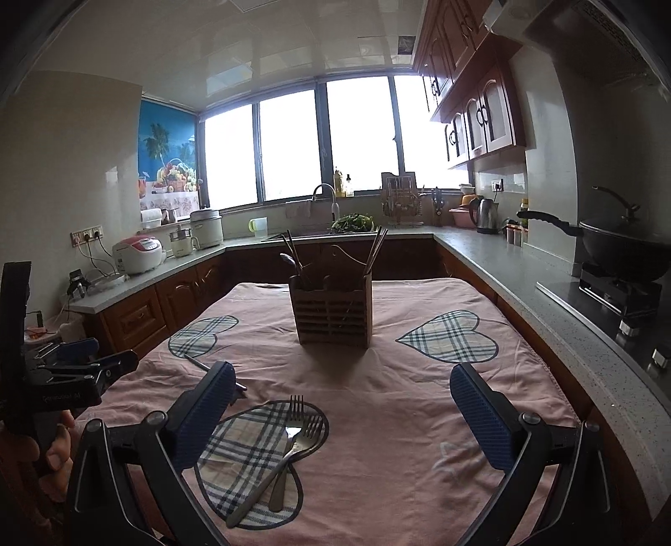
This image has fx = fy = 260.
Q: I want to know how far the spot at pixel (x=432, y=245) is from the camera. [meters] Just the number.
A: 1.49
Q: In terms of depth, which comes first from the camera: the spot at pixel (x=357, y=458) or the spot at pixel (x=395, y=211)?
A: spot at pixel (x=357, y=458)
Q: Is it the case that the spot at pixel (x=329, y=382) is closer to the camera than the spot at pixel (x=151, y=188)? Yes or no?
A: Yes
